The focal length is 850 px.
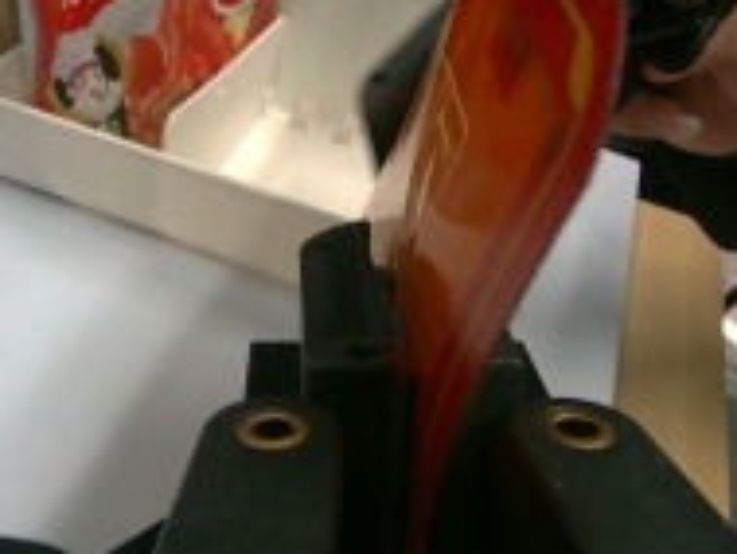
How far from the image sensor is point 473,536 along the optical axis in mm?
83

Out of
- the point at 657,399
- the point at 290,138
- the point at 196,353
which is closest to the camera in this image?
the point at 196,353

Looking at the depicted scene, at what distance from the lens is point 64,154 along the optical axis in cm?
34.5

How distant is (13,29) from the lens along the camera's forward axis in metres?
0.361

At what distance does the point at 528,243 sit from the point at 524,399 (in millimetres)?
24

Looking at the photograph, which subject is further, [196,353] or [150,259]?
[150,259]

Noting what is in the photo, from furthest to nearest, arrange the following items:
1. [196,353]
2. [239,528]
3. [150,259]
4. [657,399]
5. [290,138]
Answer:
[290,138] > [657,399] > [150,259] > [196,353] > [239,528]

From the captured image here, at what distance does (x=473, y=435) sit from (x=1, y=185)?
34.9 cm

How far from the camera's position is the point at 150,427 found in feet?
0.982

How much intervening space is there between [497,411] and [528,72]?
0.105 ft

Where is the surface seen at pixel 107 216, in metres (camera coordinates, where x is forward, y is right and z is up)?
(0.376, -0.119, 0.028)

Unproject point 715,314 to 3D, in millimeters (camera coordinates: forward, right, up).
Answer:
(457, 179, -19)

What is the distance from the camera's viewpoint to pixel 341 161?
1.451 feet

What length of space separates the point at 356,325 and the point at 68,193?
0.310 m

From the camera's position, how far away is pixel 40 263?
13.61 inches

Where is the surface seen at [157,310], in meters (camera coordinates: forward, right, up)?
(0.342, -0.087, -0.014)

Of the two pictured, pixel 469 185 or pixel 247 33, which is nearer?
pixel 469 185

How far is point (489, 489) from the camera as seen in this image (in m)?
0.080

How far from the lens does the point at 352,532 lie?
0.082 meters

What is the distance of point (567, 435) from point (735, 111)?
0.766ft

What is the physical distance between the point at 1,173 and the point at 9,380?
117mm

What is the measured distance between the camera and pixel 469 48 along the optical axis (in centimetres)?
8.2

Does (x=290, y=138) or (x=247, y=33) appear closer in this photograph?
(x=247, y=33)
